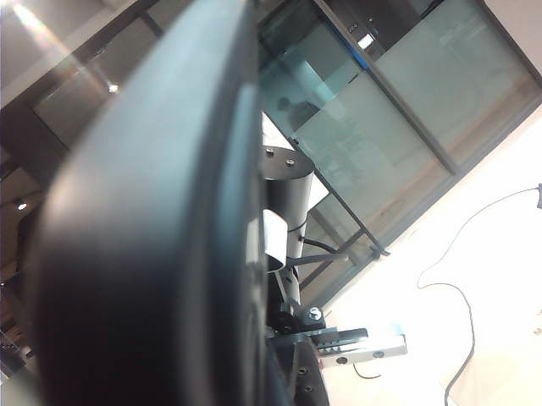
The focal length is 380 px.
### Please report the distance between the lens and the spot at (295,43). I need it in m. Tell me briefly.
Approximately 2.50 m.

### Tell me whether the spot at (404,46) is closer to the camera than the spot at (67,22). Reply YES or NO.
NO

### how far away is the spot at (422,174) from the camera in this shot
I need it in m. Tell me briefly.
Looks like 2.55 m.

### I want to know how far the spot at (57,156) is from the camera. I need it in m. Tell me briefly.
Approximately 2.17 m.

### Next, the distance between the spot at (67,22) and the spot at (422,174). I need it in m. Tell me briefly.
That's roughly 2.32 m.

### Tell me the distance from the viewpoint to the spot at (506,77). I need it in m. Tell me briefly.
The camera is 2.58 m from the spot at (506,77).

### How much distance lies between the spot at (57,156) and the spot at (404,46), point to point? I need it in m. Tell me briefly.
2.22 m or so.

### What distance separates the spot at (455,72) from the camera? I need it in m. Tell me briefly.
Looks like 2.55 m.

